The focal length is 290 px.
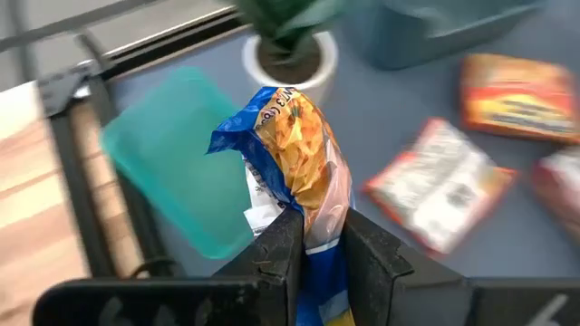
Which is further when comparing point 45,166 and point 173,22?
point 173,22

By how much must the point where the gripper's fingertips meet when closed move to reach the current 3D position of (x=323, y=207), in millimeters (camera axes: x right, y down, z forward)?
(-1, -6, -19)

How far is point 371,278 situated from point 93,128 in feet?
1.353

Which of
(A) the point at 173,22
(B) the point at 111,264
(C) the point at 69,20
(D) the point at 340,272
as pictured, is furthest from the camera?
(C) the point at 69,20

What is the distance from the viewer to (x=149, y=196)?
0.337 meters

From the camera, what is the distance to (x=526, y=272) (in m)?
0.324

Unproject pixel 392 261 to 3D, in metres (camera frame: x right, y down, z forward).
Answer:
(0.022, 0.021, 0.064)

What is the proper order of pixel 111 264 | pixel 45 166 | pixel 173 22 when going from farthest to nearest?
1. pixel 173 22
2. pixel 45 166
3. pixel 111 264

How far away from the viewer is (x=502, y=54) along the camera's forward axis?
0.404 metres

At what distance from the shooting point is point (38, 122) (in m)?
0.374

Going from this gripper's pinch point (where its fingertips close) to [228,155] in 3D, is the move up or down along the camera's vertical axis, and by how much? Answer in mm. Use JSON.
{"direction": "up", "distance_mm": 32}

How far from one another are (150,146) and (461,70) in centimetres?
42.0

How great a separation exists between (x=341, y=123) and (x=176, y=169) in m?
0.212

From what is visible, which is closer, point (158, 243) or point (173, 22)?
point (158, 243)

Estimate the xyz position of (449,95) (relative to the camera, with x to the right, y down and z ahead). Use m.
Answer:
(0.207, -0.093, 0.386)

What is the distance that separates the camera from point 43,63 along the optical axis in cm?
144.1

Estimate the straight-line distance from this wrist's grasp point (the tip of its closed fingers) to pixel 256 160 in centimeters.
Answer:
3.2

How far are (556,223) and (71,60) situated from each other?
1893mm

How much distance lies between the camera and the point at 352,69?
0.397 metres

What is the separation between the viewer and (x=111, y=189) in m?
0.350

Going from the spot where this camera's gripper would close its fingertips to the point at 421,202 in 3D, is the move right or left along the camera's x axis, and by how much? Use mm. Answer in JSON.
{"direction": "right", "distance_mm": 129}

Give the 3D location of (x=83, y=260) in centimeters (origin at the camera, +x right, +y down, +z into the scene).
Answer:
(-23.4, 10.7, 32.6)

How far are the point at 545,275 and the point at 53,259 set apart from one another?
55.1 cm

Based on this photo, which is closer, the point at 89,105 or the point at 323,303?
the point at 323,303

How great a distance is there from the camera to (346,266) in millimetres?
88

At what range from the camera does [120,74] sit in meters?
0.394

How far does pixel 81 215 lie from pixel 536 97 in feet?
1.815
